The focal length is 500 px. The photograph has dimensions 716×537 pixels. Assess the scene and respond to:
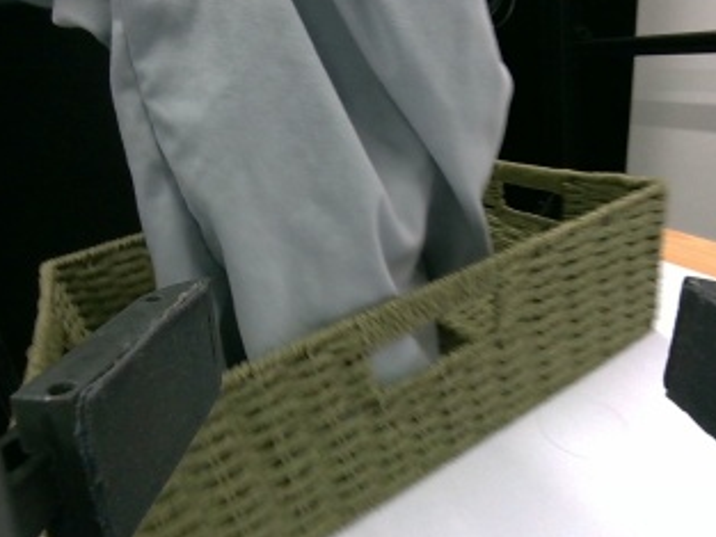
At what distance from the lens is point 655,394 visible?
0.30m

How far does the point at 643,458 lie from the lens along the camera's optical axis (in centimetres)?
26.6

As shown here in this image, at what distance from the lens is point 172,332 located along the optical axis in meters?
0.08

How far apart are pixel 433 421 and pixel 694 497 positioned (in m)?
0.14

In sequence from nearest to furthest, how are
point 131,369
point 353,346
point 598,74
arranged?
point 131,369 < point 353,346 < point 598,74

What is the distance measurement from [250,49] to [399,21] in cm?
6.3

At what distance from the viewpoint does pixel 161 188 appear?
226 millimetres

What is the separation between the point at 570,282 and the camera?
0.964 ft

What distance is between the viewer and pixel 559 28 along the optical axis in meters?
1.24

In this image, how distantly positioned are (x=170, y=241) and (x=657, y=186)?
0.953 ft

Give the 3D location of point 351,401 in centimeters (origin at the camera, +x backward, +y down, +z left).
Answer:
(-24.7, 6.6, 0.3)

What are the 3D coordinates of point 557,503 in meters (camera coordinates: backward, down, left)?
(-0.255, 0.125, -0.106)

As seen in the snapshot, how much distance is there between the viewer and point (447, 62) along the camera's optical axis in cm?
22.2

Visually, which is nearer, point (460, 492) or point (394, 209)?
point (394, 209)

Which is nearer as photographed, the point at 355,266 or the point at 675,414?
the point at 355,266

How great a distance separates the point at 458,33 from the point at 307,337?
0.503 ft

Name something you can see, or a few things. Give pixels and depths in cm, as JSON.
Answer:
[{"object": "cloth", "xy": [307, 142], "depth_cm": 21.7}]

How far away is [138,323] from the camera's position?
0.251 ft
